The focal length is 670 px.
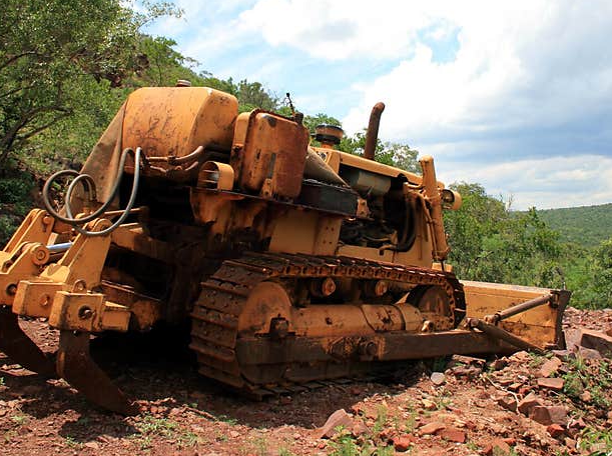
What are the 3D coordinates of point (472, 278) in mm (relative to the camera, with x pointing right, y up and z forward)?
(4574, -1389, 18335)

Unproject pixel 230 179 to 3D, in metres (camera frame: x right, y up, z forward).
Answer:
(-0.56, 0.36, 4.96)

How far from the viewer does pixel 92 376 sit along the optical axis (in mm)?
4283

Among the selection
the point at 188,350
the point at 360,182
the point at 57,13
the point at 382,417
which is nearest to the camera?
the point at 382,417

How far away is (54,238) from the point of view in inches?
226

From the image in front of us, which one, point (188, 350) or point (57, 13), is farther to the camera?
point (57, 13)

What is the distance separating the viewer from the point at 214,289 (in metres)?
5.03

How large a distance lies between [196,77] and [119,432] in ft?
96.4

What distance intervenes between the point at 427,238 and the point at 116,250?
3.73 metres

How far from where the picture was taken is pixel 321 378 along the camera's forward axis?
586 centimetres

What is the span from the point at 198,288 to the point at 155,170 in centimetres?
101

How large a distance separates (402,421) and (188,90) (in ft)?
10.2

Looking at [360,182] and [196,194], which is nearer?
[196,194]

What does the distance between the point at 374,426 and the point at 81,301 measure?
220cm

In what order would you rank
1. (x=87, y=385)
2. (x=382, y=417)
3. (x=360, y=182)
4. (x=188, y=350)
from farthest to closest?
(x=360, y=182) > (x=188, y=350) > (x=382, y=417) > (x=87, y=385)

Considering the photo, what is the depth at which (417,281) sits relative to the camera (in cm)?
685

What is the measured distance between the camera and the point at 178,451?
4.13 metres

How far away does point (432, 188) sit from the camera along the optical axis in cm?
783

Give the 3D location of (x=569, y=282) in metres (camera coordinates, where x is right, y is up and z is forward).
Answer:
(7.92, -1.64, 20.00)

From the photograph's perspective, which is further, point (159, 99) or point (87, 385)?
point (159, 99)

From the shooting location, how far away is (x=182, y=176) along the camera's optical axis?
5.06m

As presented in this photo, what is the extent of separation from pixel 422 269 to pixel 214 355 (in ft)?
9.60

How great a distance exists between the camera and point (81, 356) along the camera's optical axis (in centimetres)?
426
